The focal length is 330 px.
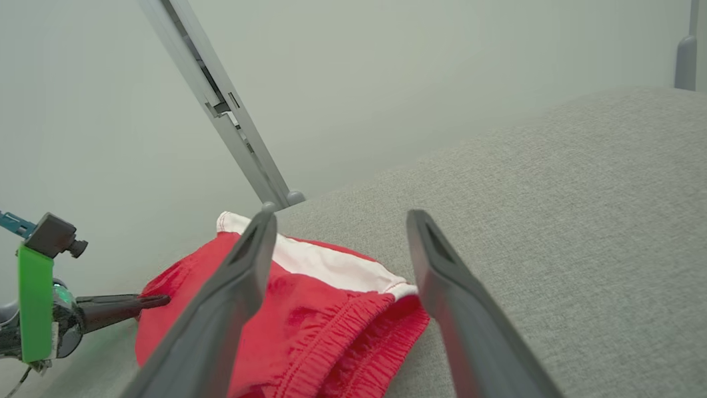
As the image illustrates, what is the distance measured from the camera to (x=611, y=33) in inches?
27.37

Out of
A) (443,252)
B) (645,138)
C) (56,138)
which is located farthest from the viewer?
(56,138)

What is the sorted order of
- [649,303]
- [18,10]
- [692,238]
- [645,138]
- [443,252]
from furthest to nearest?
[18,10] > [645,138] > [692,238] > [649,303] > [443,252]

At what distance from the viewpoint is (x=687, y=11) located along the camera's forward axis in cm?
69.1

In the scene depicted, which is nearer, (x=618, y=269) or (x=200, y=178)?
(x=618, y=269)

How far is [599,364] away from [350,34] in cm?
62.7

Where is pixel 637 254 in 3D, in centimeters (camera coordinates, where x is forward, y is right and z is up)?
(20.8, 17.2, -3.3)

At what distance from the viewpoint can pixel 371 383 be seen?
16.1 centimetres

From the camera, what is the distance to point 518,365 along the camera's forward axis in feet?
0.204

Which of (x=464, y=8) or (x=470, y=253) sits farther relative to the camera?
(x=464, y=8)

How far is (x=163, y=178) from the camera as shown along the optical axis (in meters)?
0.731

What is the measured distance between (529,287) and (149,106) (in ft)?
2.415

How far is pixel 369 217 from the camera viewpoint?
339 mm

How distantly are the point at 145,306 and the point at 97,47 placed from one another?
0.565m

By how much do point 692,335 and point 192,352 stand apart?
0.223m

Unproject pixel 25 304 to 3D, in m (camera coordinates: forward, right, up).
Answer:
(0.235, -0.258, -0.084)

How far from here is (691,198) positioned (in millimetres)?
228

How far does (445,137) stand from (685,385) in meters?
0.647

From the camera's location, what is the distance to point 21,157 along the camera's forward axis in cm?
66.6

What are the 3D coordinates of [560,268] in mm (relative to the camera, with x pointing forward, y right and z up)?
(218, 130, -44)

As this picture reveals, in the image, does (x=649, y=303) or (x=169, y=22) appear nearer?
(x=649, y=303)

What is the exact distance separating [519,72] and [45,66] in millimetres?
967

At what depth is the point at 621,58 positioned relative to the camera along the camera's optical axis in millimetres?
722
